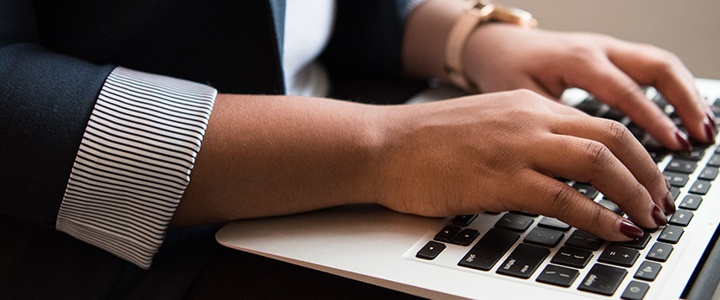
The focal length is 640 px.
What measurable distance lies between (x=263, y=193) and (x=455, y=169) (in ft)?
0.48

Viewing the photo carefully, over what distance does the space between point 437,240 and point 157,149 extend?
21 cm

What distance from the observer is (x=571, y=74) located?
2.35 feet

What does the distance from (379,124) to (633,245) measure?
0.20 meters

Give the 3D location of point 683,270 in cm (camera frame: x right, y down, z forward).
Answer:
(20, 7, 40)

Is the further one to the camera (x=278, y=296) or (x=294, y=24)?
(x=294, y=24)

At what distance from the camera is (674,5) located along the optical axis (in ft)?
4.33

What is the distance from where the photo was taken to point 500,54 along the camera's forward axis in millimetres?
786

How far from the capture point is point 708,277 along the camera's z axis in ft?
1.29

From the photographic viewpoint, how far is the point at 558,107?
523 millimetres

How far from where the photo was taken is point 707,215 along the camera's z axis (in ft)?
1.54

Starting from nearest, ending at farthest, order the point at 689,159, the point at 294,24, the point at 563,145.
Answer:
the point at 563,145, the point at 689,159, the point at 294,24

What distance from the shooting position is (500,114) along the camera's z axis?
1.63 ft

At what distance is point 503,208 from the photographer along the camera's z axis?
0.47 metres

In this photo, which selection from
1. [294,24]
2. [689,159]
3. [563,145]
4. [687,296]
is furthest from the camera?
[294,24]

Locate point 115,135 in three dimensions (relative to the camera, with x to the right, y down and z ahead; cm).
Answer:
(-18, -1, 46)

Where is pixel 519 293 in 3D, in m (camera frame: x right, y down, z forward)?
(0.09, 0.09, 0.38)

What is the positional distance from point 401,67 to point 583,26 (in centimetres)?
66

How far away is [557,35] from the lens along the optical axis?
0.77 meters

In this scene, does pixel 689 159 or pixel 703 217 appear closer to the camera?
pixel 703 217

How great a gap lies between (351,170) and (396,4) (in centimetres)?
46

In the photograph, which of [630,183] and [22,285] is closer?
[630,183]

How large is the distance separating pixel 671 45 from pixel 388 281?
3.85 feet
